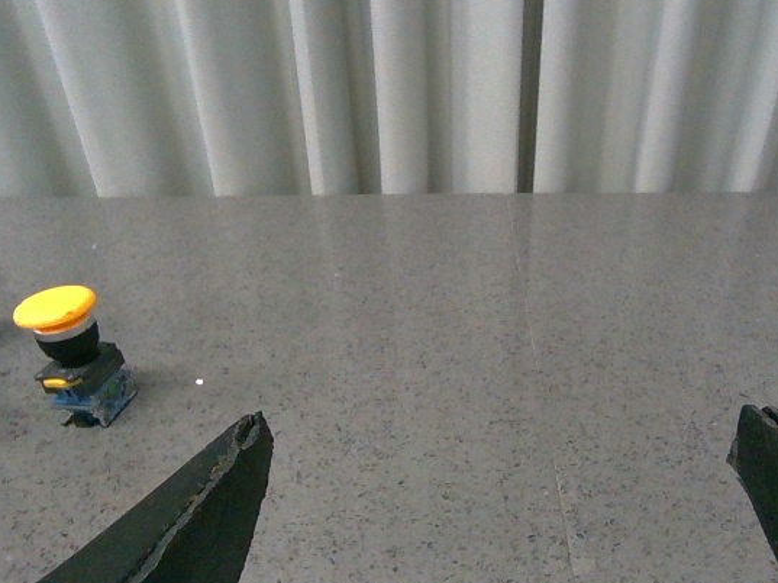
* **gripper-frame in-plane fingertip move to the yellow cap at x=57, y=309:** left by 8.2 inches, down by 3.4 inches
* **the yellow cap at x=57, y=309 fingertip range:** 11.4 inches
